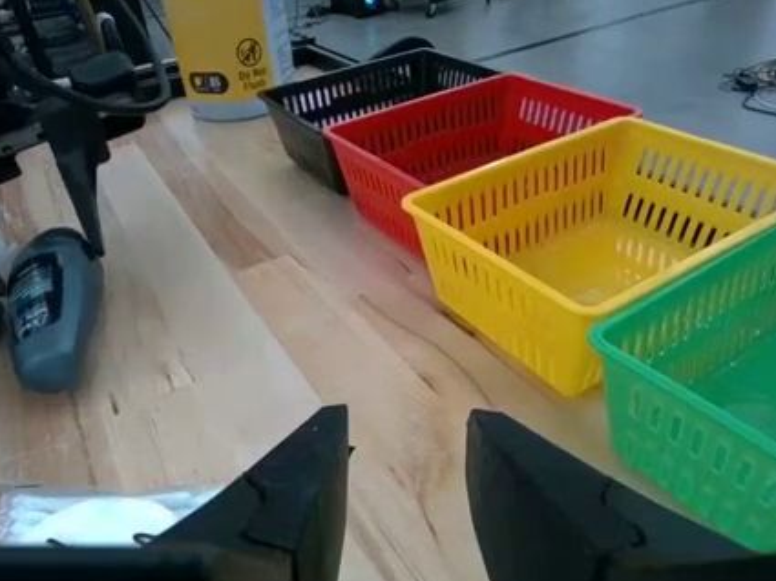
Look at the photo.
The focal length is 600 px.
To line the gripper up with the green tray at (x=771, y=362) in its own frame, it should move 0.167 m to the right and 0.047 m down.
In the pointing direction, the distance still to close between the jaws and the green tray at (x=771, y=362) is 0.133 m.
